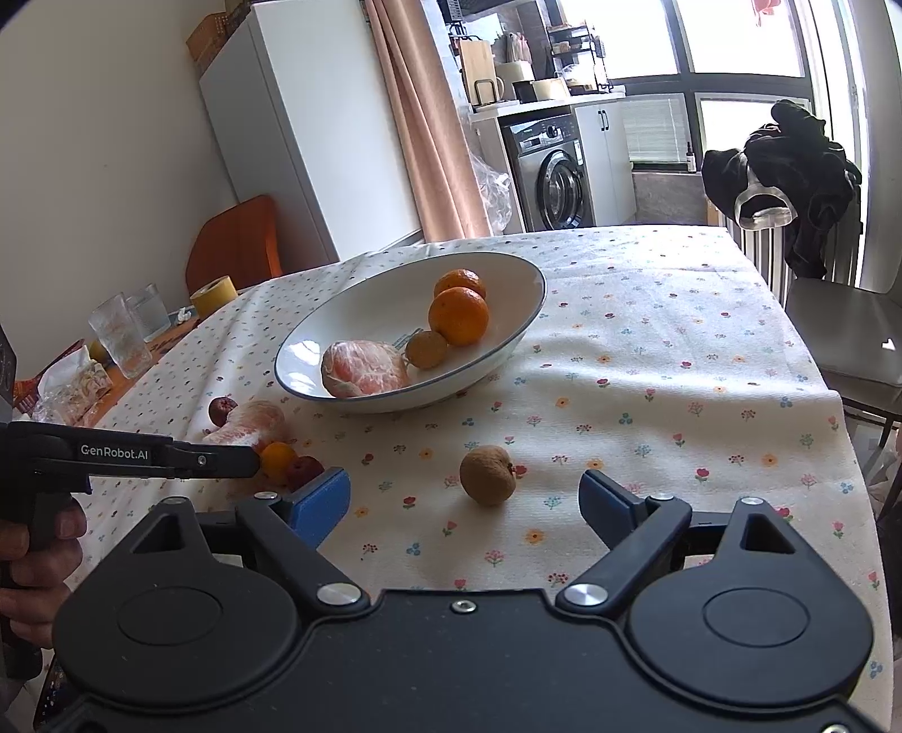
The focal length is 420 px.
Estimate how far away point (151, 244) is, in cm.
110.1
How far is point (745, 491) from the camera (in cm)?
15.2
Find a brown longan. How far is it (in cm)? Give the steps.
Pixel: (488, 473)
Edges: (476, 447), (499, 504)
Apparent size = √((499 - 476)² + (504 - 447)²) = 61 px
True size ≈ 2.8 cm
Distance from the camera = focal length · true size / apparent size = 420 · 2.8 / 61 = 19.3 cm
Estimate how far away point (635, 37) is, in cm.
186.5
